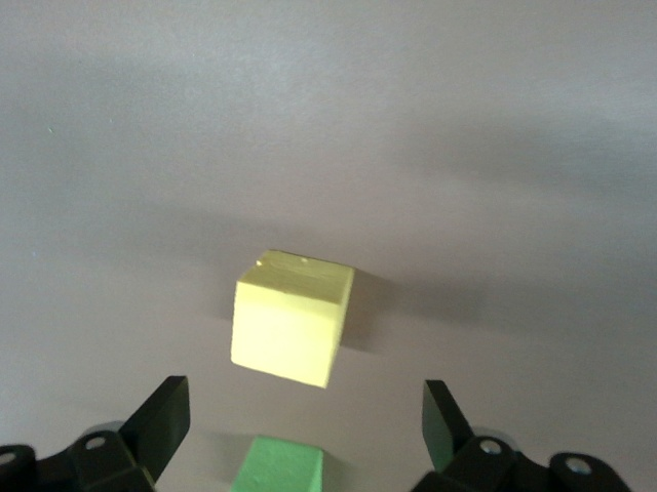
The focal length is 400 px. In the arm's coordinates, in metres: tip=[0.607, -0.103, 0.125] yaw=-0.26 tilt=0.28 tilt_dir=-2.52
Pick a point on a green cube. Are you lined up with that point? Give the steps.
Green cube: at (278, 466)
Spot straight below the gripper: (335, 321)
Gap right in the picture ≈ -0.055 m
Gap up in the picture ≈ -0.155 m
Picture right, in the arm's axes = (cos(yaw), sin(yaw)) = (cos(-0.26), sin(-0.26)) = (0.966, -0.257)
Picture up, in the arm's axes = (-sin(yaw), cos(yaw)) = (0.257, 0.966)
Move = gap right × picture right + gap up × picture up = -0.055 × (0.966, -0.257) + (-0.155) × (0.257, 0.966) = (-0.093, -0.136) m
Target = tip + move = (0.607, -0.103) + (-0.093, -0.136) = (0.514, -0.239) m
Distance to move = √((-0.093)² + (-0.136)²) = 0.165 m
Lined up (within 0.02 m)? 0.165 ≥ 0.02, so no
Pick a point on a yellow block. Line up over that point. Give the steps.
Yellow block: at (293, 319)
Spot straight below the gripper: (335, 321)
Gap right in the picture ≈ -0.025 m
Gap up in the picture ≈ 0.000 m
Picture right, in the arm's axes = (cos(yaw), sin(yaw)) = (cos(-0.26), sin(-0.26)) = (0.966, -0.257)
Picture up, in the arm's axes = (-sin(yaw), cos(yaw)) = (0.257, 0.966)
Move = gap right × picture right + gap up × picture up = -0.025 × (0.966, -0.257) + 0.000 × (0.257, 0.966) = (-0.024, 0.006) m
Target = tip + move = (0.607, -0.103) + (-0.024, 0.006) = (0.583, -0.097) m
Distance to move = √((-0.024)² + 0.006²) = 0.025 m
Lined up to begin with (within 0.02 m)? 0.025 ≥ 0.02, so no
